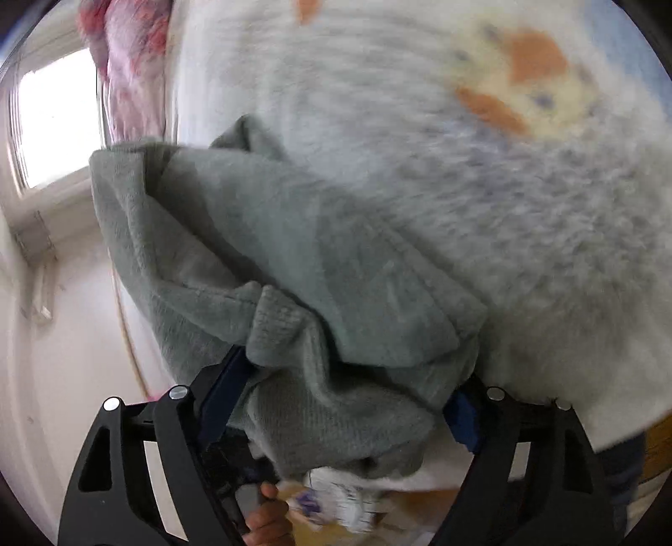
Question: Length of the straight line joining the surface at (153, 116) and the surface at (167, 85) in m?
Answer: 0.135 m

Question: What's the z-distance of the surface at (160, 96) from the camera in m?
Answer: 0.357 m

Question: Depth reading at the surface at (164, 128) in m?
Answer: 0.415 m

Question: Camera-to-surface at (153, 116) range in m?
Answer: 0.419 m

